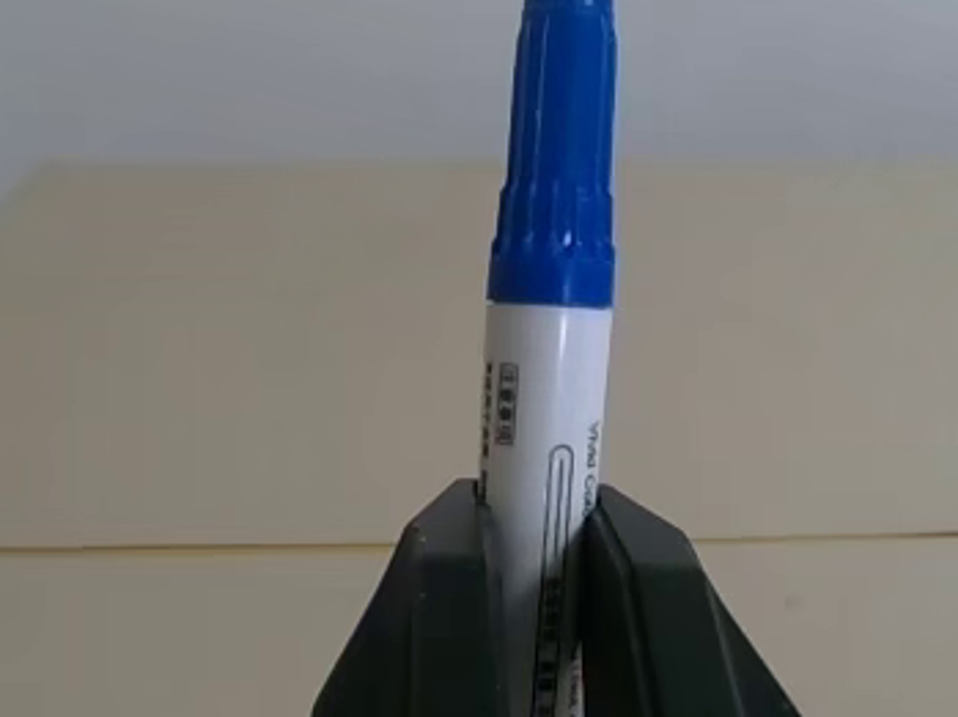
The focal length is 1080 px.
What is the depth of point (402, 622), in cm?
9.8
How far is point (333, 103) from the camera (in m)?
0.731
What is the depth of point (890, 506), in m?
0.366
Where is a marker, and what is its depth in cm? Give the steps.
Position in the image: (553, 262)
Opposite edges: (481, 477), (596, 483)
Size in pixels = √((596 − 481)² + (483 − 477)²) = 115 px
Actual size ≈ 1.2 cm
Depth = focal length × actual size ÷ size in pixels = 1080 × 1.2 ÷ 115 = 11.3 cm
